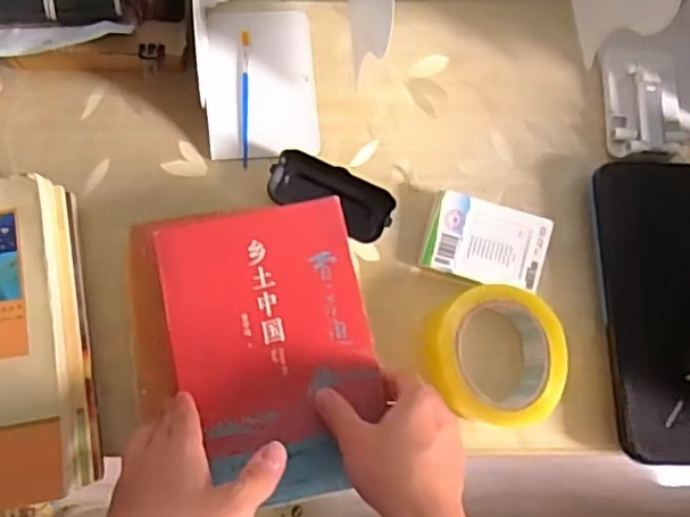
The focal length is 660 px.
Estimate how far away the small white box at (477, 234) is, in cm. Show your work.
Edges: (427, 224), (545, 259)
True size ≈ 10.9 cm
Size in the image = √((545 - 427)² + (259 - 224)²) = 123 px
Distance = focal length · true size / size in the image = 660 · 10.9 / 123 = 58.5 cm
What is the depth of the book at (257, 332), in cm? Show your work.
Edges: (239, 213), (309, 498)
True size ≈ 22.4 cm
Size in the image = √((309 - 239)² + (498 - 213)²) = 293 px
Distance = focal length · true size / size in the image = 660 · 22.4 / 293 = 50.5 cm
